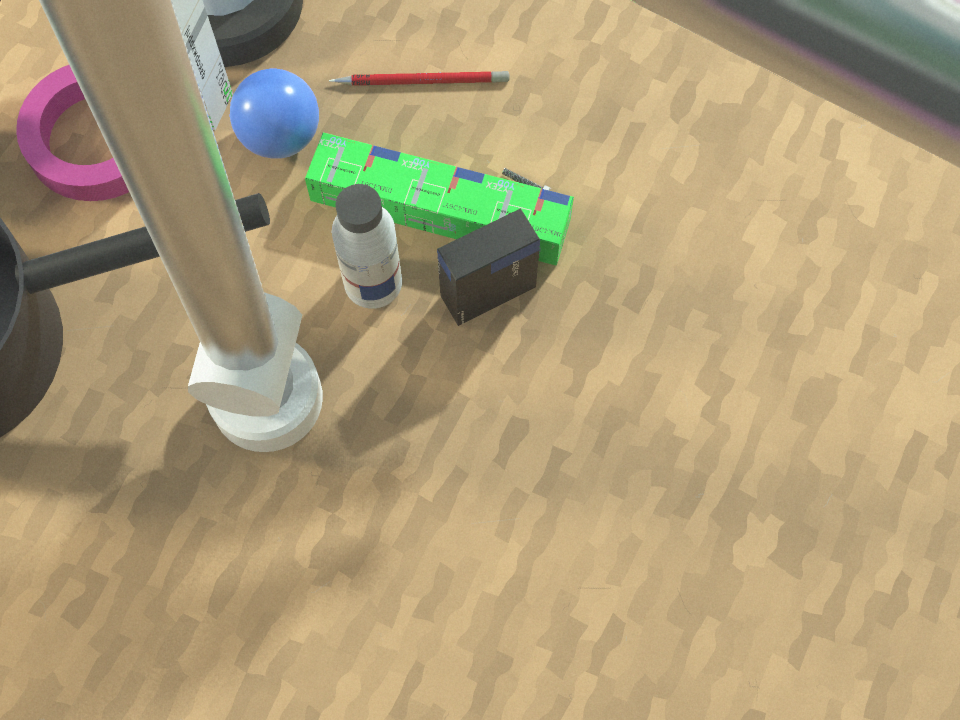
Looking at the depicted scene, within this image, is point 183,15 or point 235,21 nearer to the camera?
point 183,15

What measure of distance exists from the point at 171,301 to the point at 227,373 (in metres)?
0.18

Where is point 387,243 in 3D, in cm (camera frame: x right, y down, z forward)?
(-6.3, -7.9, 87.6)

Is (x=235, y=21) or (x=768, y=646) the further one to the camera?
(x=235, y=21)

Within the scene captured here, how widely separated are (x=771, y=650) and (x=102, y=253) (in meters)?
0.52

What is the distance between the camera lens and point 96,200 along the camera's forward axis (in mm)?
986

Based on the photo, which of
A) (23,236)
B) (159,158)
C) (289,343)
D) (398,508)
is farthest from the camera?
(23,236)

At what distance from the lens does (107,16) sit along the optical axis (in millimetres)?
466

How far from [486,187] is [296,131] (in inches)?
5.77

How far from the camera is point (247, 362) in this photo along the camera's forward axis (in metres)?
0.80

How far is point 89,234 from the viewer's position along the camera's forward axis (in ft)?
3.20

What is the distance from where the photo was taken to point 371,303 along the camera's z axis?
3.101ft

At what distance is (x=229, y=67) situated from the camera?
3.378 feet

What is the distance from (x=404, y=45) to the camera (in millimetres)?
1037

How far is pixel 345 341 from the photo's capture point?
944mm

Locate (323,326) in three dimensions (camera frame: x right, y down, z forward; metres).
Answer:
(-0.115, -0.025, 0.949)

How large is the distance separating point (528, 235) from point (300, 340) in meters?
0.19
